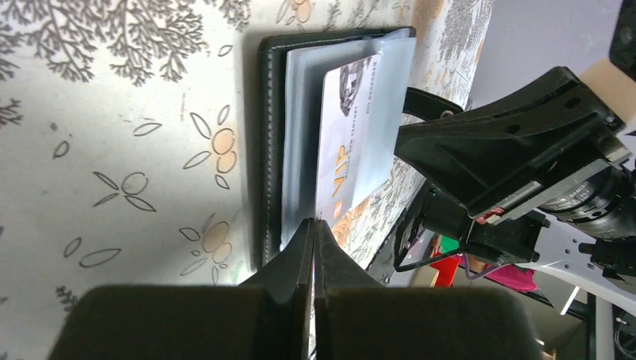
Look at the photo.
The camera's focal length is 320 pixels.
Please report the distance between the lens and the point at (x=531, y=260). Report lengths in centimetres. 39.5 centimetres from the camera.
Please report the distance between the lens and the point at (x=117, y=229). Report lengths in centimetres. 8.5 centimetres from the camera.
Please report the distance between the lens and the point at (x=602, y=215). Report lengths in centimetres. 23.4 centimetres from the camera.
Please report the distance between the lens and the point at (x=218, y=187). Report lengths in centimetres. 11.3 centimetres from the camera.
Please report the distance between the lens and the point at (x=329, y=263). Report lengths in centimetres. 9.1 centimetres from the camera.
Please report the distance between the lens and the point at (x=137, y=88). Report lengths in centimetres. 7.8 centimetres from the camera.
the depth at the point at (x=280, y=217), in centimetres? The point at (x=280, y=217) sits about 13.9 centimetres away.
